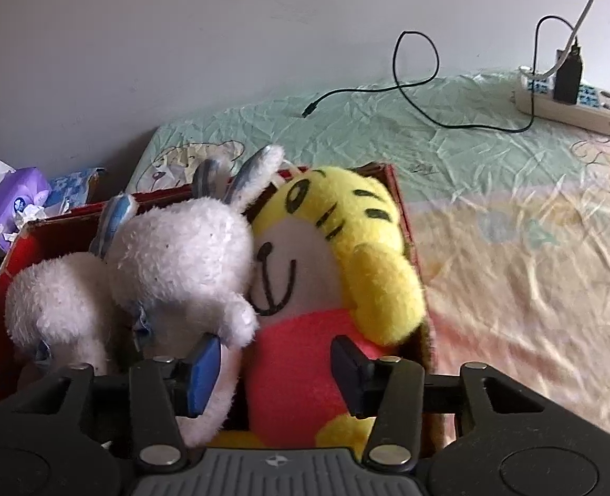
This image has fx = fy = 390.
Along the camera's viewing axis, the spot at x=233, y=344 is 15.1cm out.
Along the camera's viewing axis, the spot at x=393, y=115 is 49.4cm out.
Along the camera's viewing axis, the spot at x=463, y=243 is 34.1cm out.
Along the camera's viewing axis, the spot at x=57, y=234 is 26.8cm out.
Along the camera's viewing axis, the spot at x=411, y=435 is 6.5cm out.
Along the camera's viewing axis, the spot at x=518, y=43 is 50.1cm out.
